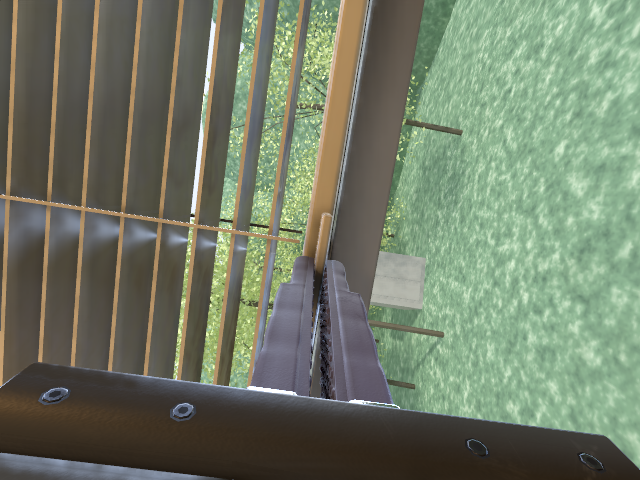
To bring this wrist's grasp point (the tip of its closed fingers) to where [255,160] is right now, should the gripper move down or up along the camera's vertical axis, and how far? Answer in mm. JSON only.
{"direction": "up", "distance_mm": 78}

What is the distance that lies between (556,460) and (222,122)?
0.227 meters

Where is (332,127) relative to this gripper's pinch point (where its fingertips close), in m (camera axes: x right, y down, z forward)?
(0.009, -0.089, -0.007)

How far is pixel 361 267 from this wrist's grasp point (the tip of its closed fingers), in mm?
84

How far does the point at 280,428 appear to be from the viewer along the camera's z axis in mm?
65

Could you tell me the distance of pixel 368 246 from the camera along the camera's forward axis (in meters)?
0.281

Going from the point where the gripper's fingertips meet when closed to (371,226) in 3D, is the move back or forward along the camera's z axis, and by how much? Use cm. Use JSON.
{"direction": "forward", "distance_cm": 7.2}

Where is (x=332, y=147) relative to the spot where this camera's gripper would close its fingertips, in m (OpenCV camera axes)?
(0.009, -0.077, -0.005)

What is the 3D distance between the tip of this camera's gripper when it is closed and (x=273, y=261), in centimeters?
5.3

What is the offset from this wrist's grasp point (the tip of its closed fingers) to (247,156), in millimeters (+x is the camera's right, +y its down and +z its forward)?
(-43, -74, 3)

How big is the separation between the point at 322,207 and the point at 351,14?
0.110 metres

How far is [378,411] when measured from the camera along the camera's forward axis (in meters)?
0.073

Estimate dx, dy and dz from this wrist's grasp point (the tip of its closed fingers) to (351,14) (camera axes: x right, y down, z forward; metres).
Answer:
(0.020, -0.151, -0.014)

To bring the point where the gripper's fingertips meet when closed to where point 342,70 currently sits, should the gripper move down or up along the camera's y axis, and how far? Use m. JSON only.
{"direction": "up", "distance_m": 0.121}

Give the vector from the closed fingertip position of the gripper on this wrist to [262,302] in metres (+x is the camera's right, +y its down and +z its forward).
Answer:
(-0.035, 0.017, 0.007)

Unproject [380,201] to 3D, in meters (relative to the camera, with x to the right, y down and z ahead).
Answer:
(0.049, -0.031, 0.276)

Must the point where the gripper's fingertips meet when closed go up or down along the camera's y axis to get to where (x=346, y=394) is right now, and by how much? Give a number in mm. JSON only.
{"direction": "down", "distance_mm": 20}

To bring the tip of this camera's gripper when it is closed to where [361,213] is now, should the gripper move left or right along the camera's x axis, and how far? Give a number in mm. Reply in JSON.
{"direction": "right", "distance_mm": 36}

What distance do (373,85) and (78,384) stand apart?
26.3 centimetres

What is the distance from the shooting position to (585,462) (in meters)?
0.068
